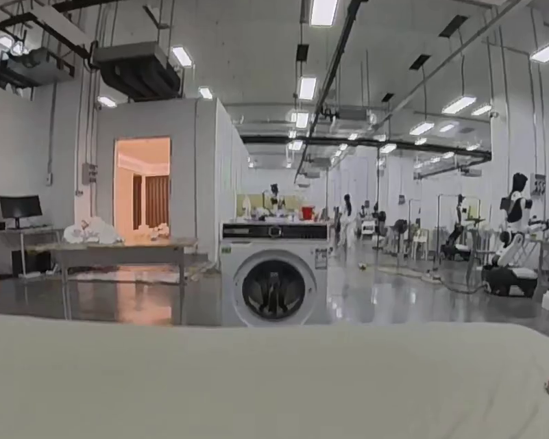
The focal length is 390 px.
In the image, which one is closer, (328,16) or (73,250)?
(73,250)

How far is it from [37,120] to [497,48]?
8702mm

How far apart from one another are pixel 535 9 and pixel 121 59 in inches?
306.12

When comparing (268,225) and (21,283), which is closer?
(268,225)

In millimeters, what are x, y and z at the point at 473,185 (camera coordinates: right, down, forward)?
(4366, -877, 7935)

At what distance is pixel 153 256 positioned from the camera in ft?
6.92

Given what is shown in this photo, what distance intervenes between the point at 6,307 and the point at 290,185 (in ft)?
19.82

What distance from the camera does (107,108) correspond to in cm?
711.0

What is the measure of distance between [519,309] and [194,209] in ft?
18.18

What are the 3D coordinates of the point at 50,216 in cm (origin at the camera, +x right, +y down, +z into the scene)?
(-402.5, -18.4, 631.7)

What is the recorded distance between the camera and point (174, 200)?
713.0 centimetres

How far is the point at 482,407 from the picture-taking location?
0.54 meters

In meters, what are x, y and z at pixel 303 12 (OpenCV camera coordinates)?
(0.593, -4.447, 7.669)

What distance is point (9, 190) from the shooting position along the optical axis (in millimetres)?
5560

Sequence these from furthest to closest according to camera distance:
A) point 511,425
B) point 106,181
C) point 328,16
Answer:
point 106,181
point 328,16
point 511,425

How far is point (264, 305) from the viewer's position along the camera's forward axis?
7.446 ft

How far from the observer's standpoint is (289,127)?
8.98 meters

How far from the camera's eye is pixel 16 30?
4.94 m

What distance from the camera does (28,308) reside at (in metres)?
3.44

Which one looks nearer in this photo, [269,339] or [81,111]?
[269,339]

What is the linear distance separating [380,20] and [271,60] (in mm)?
2748

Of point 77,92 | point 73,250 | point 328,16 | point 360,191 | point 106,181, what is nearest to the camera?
point 73,250

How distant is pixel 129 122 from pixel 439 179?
648.2 cm
